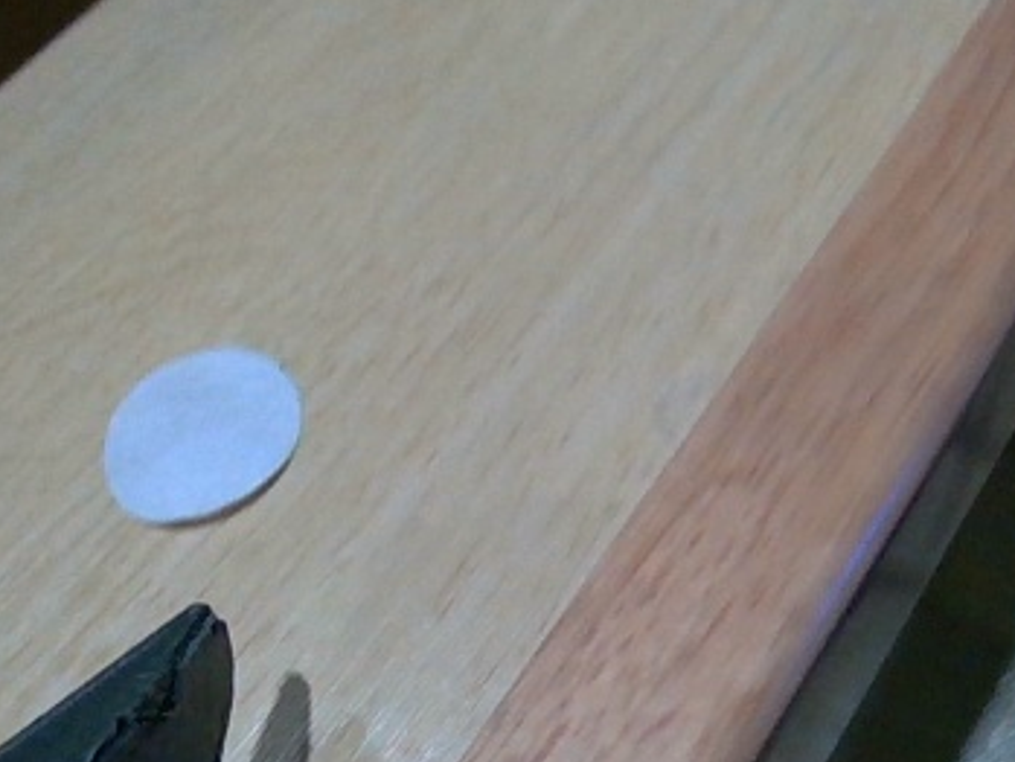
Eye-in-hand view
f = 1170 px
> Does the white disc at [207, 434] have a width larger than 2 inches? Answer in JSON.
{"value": false}
